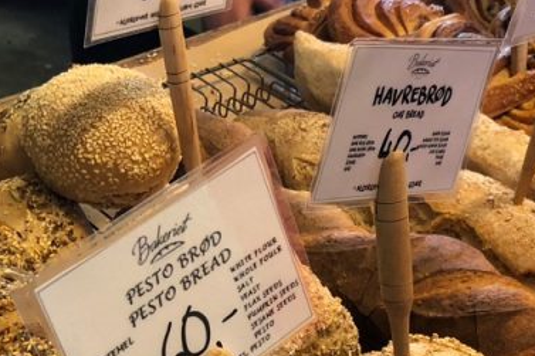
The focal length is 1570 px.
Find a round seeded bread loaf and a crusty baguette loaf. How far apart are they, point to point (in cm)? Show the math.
Round seeded bread loaf: pixel (101, 135), depth ~ 113.4 cm
Crusty baguette loaf: pixel (464, 312), depth ~ 109.3 cm
Gap in the image plane ~ 28.4 cm
Depth gap = 113.4 - 109.3 = 4.1 cm
Total distance = sqrt(gap in the image plane**2 + depth gap**2) = sqrt(28.4**2 + 4.1**2) = 28.7 cm
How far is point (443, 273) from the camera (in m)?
1.117
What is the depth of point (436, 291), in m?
1.106
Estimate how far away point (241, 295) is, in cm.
86.2
